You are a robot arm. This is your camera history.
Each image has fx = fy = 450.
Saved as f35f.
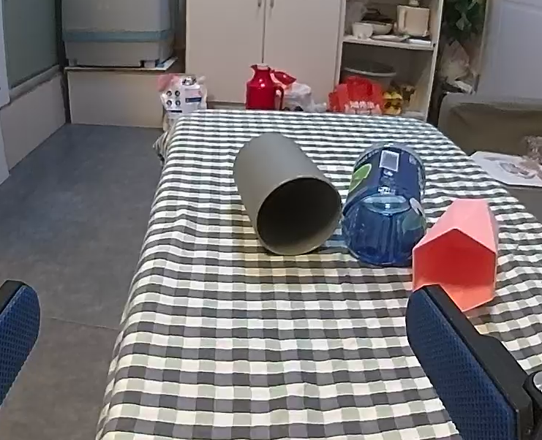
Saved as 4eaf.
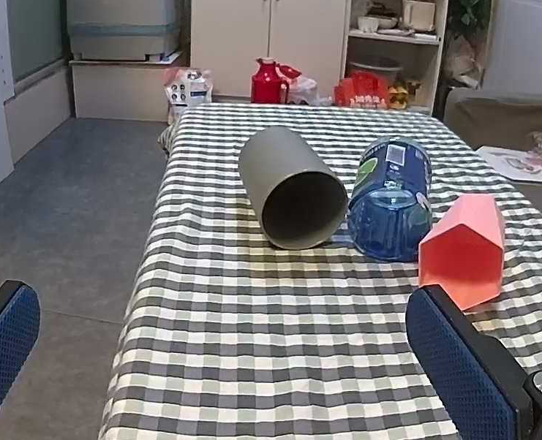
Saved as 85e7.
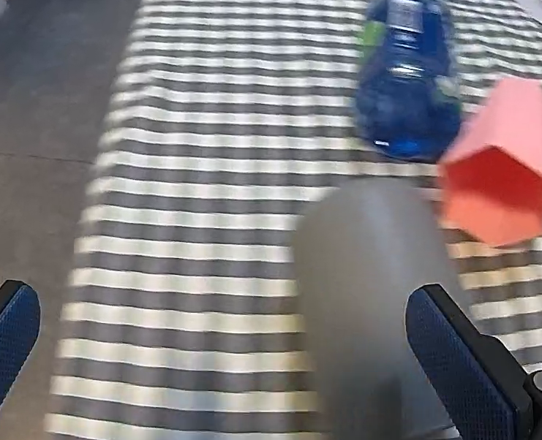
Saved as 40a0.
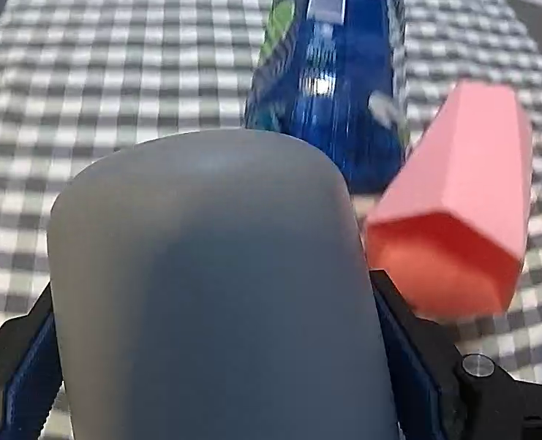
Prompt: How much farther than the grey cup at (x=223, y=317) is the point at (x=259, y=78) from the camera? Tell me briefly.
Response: Approximately 10 cm.

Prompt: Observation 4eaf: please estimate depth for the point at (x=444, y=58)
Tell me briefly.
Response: Close to 213 cm.

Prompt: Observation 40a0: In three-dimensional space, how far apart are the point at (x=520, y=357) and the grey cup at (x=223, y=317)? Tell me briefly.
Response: approx 18 cm

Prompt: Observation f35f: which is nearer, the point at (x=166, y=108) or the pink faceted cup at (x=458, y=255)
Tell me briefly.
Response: the pink faceted cup at (x=458, y=255)

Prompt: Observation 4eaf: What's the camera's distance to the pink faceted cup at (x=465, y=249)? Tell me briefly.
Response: It's roughly 29 cm from the lens.

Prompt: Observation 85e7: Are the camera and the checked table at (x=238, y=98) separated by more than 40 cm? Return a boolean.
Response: false

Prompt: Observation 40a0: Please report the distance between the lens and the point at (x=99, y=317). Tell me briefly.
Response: 7 cm or so.

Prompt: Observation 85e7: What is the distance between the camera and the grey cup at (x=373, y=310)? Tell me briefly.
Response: It's about 16 cm away.

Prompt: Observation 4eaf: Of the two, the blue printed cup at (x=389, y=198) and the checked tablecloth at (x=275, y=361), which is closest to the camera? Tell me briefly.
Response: That would be the checked tablecloth.

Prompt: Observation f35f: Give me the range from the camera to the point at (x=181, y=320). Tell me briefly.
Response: Looks like 29 cm.

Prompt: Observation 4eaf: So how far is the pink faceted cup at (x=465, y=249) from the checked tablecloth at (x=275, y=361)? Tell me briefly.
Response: The distance is about 15 cm.

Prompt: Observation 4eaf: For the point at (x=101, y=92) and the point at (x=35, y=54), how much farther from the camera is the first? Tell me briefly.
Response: Around 34 cm, I think.

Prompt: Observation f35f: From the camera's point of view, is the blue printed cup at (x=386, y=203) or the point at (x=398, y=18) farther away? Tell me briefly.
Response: the point at (x=398, y=18)

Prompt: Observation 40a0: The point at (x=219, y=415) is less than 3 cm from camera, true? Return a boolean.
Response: false

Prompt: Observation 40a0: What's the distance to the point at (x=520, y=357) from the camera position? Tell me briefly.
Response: Estimated at 18 cm.

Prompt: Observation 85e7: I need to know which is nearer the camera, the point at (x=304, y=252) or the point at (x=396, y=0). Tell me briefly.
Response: The point at (x=304, y=252) sits closer.

